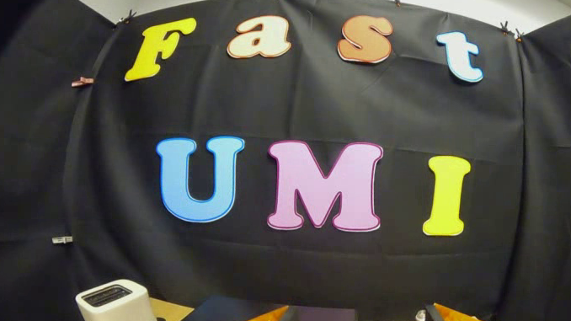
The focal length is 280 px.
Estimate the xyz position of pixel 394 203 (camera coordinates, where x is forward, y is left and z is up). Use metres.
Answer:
(0.811, -0.341, -0.153)

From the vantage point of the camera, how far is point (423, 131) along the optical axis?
836 mm

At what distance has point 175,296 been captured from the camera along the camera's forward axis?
0.890 meters

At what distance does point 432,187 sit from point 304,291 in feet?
1.922

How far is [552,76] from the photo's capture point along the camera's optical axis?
0.634m

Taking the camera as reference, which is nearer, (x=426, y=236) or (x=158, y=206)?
(x=426, y=236)

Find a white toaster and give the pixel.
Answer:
(116, 314)

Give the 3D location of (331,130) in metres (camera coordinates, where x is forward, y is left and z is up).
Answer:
(0.885, -0.145, 0.114)

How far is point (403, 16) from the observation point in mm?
930

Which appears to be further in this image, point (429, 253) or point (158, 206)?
point (158, 206)

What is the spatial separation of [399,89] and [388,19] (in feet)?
1.273

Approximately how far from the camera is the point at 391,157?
84.0 centimetres

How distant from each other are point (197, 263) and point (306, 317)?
57.2 cm

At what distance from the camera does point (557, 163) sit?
601 millimetres

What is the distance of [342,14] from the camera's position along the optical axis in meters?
0.967

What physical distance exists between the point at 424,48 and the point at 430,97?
0.251 meters

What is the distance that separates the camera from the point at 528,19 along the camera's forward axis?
84.5cm

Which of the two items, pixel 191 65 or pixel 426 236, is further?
pixel 191 65
